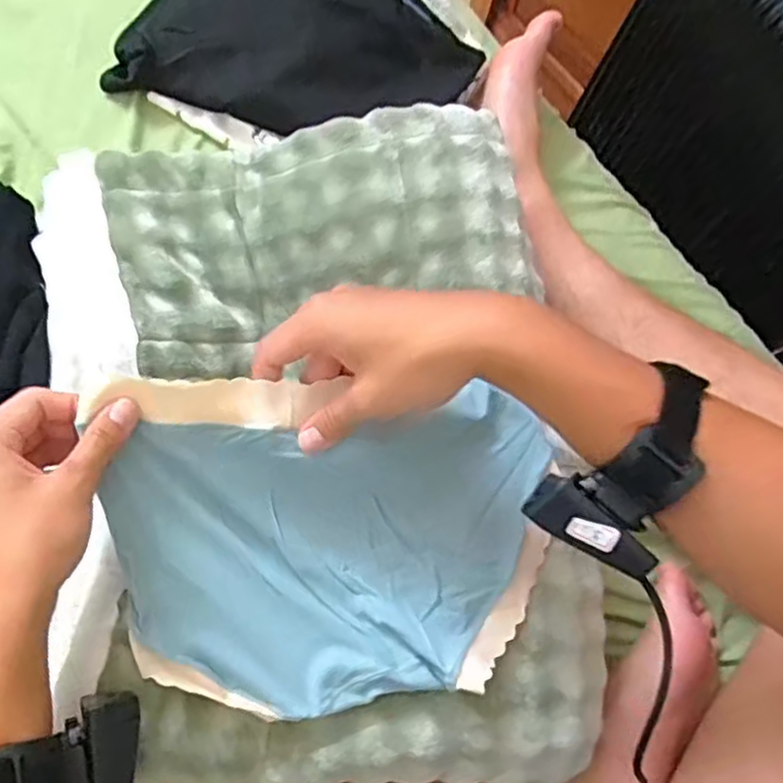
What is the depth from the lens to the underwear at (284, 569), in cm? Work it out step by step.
Edges: (76, 428), (539, 428)
Physical span parallel to the image plane ≈ 29.7 cm
Span in the image = 539 − 76 = 463 px
Focal length ≈ 710 px
Distance from the camera = focal length × physical span / span in the image = 710 × 29.7 / 463 = 45.5 cm
